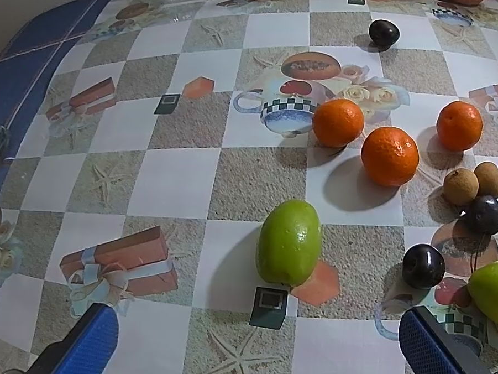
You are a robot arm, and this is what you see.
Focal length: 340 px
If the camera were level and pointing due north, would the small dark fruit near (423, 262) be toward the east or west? east
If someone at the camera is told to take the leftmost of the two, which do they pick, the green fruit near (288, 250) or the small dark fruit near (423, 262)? the green fruit
